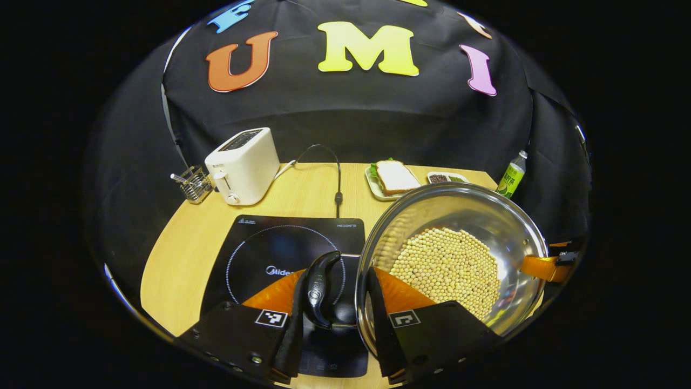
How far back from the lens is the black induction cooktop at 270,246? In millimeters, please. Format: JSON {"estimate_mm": 255}
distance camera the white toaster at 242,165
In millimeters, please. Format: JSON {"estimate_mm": 319}
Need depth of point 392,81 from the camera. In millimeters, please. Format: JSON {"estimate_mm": 429}
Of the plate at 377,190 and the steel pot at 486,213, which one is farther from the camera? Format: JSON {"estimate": "plate"}
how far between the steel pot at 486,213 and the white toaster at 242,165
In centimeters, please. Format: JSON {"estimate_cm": 45.9}
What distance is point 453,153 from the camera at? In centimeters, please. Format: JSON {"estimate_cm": 59.7}
